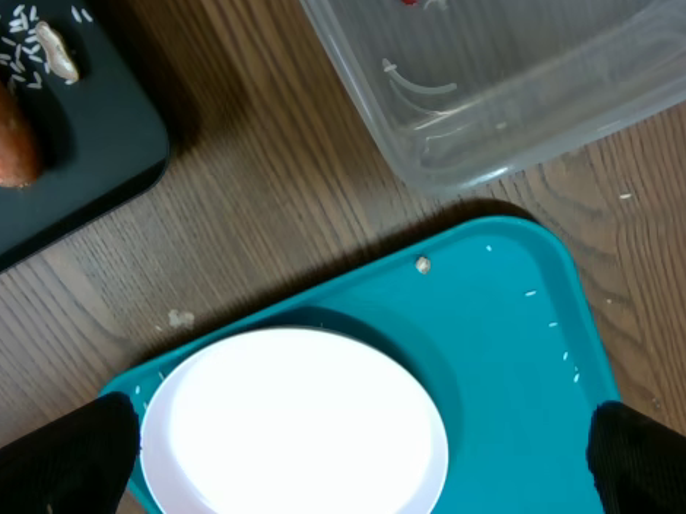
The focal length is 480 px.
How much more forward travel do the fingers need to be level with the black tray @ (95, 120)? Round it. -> ~17 cm.
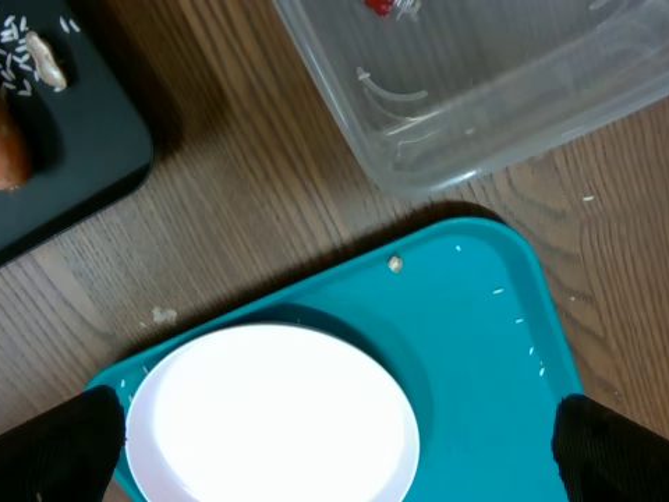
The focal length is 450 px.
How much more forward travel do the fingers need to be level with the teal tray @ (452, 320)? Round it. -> ~17 cm.
